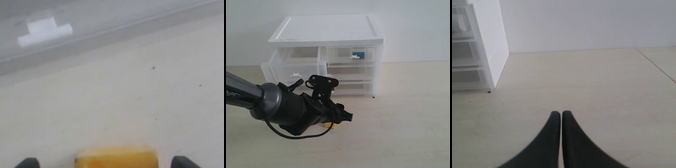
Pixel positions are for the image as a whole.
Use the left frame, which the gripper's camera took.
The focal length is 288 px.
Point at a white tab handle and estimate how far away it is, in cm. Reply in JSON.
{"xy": [44, 33], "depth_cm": 16.1}
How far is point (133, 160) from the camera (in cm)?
11.3
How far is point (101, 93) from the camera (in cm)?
18.2
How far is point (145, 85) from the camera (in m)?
0.183
